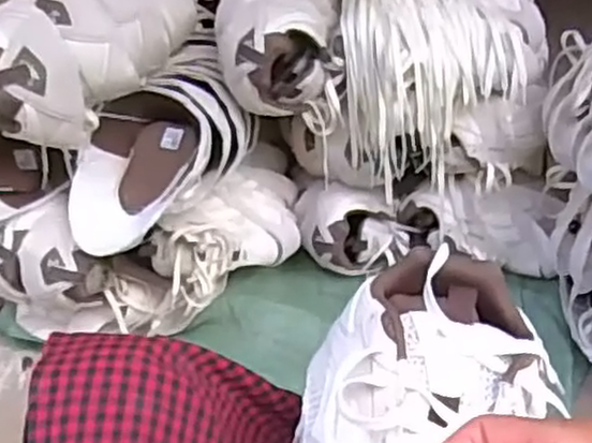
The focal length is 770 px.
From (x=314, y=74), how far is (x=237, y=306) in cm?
34.2

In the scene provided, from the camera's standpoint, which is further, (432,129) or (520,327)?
(432,129)

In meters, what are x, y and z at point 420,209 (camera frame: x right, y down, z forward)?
(0.172, -0.015, 1.055)

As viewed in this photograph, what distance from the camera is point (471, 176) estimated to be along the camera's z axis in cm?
99.8

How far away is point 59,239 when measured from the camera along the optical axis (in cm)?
91.9

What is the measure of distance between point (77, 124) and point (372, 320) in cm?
52.1

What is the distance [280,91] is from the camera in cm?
94.7

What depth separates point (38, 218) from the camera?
942 mm

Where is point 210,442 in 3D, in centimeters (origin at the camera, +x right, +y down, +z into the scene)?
(-5.1, 13.4, 46.3)

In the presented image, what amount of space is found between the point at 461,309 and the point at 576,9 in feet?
7.98

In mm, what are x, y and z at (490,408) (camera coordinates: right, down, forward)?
(104, 100, 401)

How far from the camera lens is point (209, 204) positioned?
3.318 ft

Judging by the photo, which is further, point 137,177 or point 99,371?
point 137,177

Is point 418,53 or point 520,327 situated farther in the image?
point 418,53

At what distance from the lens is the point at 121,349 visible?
473 mm

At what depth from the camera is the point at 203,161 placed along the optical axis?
3.085 feet

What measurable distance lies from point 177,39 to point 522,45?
413 millimetres

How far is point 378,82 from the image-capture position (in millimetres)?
915

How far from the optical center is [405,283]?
453mm

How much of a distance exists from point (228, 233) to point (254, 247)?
40mm

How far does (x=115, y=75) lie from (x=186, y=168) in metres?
0.13
